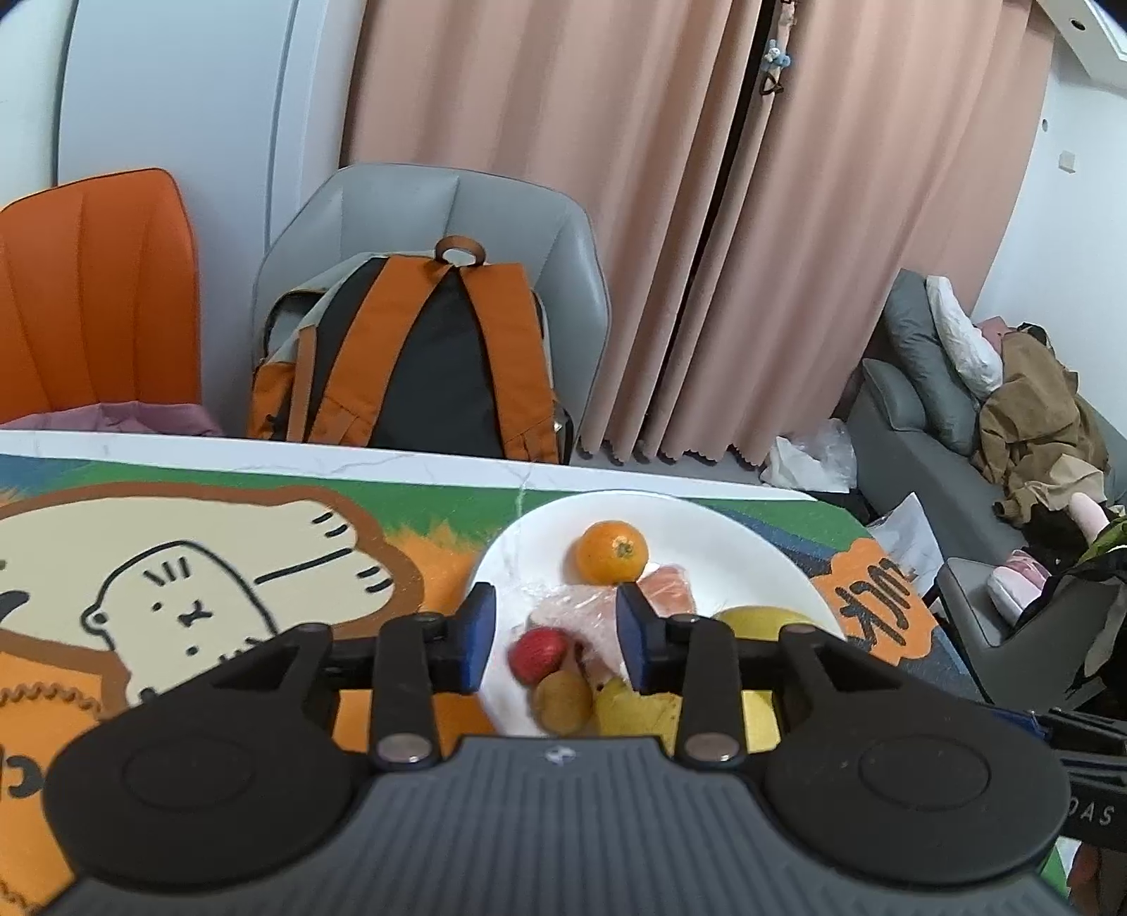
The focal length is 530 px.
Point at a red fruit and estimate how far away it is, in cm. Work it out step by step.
Pixel: (537, 653)
Endpoints: (512, 672), (566, 633)
Size in pixels = √((566 − 512)² + (672 − 633)²) = 67 px
Physical size ≈ 3.0 cm
Distance = focal length × physical size / size in pixels = 530 × 3.0 / 67 = 23.7 cm
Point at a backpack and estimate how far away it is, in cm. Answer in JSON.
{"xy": [405, 351], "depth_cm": 54.5}
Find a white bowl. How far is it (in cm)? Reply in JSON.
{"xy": [733, 567], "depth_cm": 30.1}
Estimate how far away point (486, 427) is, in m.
0.556
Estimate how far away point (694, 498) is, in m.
0.397
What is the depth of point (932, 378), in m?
1.524
